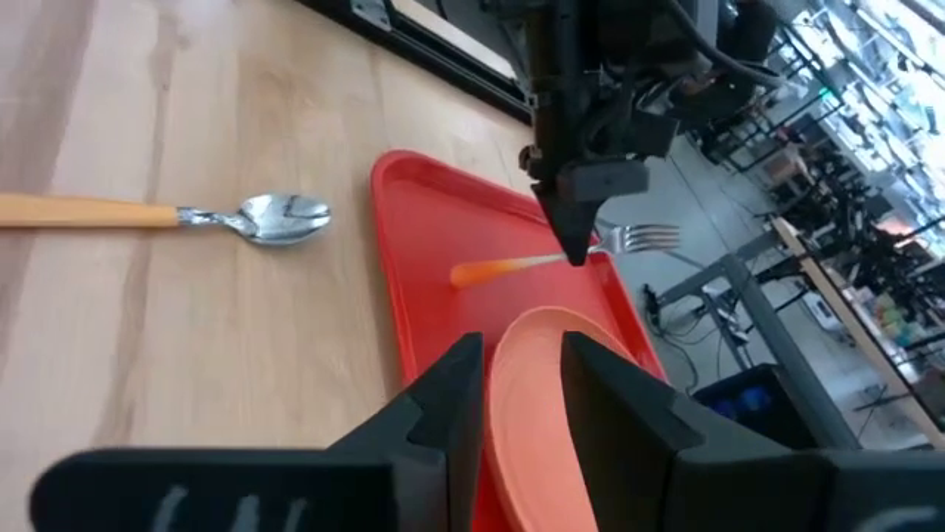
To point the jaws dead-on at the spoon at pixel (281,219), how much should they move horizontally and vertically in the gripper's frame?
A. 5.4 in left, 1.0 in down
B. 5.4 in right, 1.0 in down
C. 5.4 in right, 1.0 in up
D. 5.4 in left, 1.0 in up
A
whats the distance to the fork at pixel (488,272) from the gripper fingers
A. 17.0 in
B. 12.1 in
B
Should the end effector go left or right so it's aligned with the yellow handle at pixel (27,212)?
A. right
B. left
B
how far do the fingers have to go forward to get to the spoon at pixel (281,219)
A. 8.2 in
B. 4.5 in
A
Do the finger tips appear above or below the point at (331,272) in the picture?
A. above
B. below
B
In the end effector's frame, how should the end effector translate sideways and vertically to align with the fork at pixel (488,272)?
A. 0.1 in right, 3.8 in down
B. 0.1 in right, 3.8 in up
A
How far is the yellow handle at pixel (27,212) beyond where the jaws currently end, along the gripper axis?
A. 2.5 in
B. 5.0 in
B
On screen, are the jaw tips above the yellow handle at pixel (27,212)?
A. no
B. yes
A
